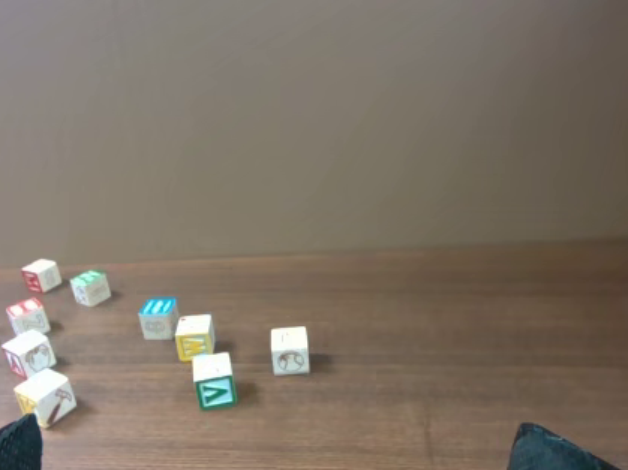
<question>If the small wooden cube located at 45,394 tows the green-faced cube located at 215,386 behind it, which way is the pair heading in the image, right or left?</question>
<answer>left</answer>
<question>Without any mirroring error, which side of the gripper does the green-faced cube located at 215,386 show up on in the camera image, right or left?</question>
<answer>left</answer>
